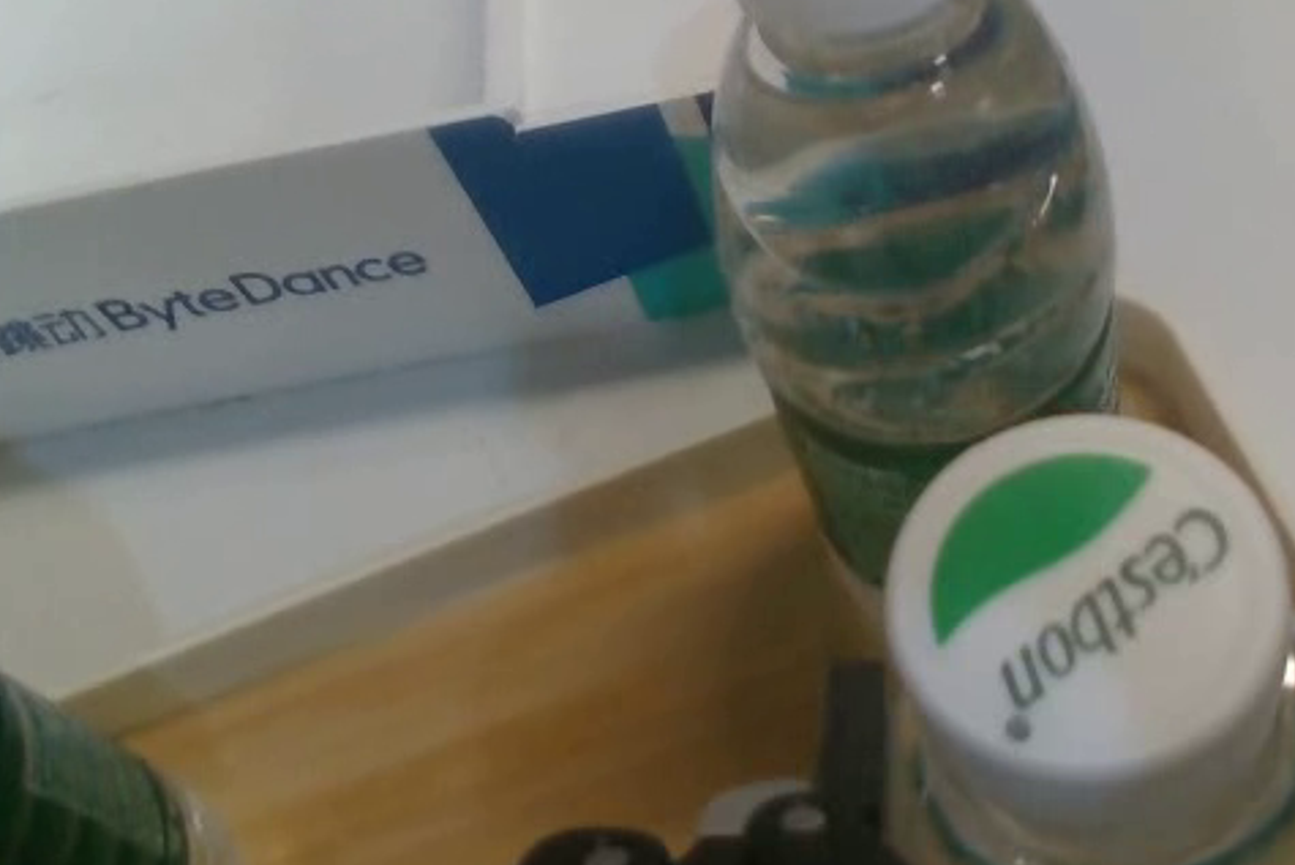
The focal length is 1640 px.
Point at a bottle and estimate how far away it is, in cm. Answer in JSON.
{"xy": [914, 200], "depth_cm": 22.0}
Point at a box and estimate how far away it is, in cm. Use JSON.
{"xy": [230, 167], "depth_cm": 34.1}
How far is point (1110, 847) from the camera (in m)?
0.14
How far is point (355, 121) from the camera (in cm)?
44.8
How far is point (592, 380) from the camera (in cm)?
39.7
